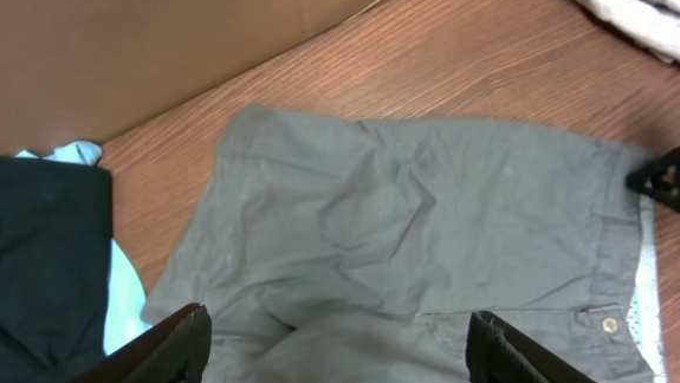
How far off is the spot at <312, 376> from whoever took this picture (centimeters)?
The spot at <312, 376> sits about 38.6 centimeters away.
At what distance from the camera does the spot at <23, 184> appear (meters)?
Its depth is about 0.406 meters.
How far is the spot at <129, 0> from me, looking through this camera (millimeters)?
Looks like 326 millimeters.
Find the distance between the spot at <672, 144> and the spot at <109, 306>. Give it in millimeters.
Around 665 millimeters.
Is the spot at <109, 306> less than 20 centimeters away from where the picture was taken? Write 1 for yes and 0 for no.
0
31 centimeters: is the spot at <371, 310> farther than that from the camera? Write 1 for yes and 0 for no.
1
